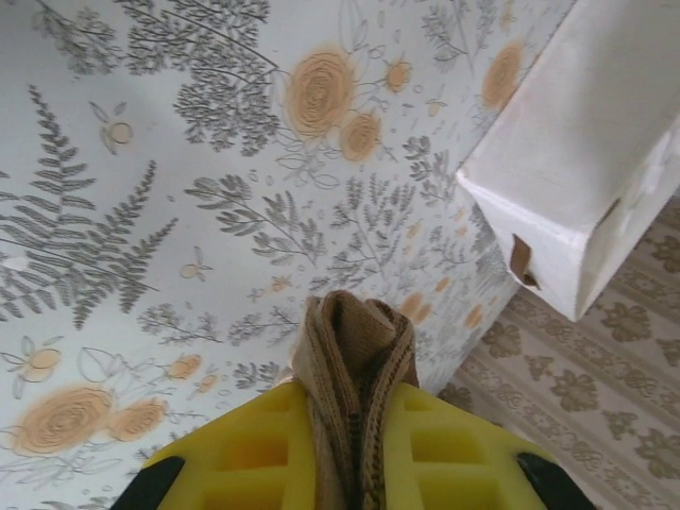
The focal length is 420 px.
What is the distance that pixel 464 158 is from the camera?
0.327m

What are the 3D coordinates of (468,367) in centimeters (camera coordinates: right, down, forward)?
(22.4, 20.1, 74.5)

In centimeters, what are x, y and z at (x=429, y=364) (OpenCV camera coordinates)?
(11.9, 15.1, 57.0)

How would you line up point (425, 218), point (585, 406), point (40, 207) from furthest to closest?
point (585, 406), point (425, 218), point (40, 207)

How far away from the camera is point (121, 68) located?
13.4cm

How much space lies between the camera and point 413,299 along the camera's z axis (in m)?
0.406

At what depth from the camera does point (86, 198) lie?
5.82 inches

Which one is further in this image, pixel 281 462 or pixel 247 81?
pixel 247 81

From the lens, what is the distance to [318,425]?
0.245ft

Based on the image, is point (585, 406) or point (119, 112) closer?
point (119, 112)

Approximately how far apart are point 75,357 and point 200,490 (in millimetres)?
155

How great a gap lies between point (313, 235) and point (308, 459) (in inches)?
7.46

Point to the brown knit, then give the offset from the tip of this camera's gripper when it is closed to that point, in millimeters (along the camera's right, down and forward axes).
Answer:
(356,340), offset (1, -16, -2)

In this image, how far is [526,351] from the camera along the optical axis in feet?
2.343

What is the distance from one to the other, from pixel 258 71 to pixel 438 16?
4.56 inches

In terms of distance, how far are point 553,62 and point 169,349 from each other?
1.101 ft

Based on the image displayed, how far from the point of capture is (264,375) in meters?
0.291

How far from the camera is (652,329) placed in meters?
0.647
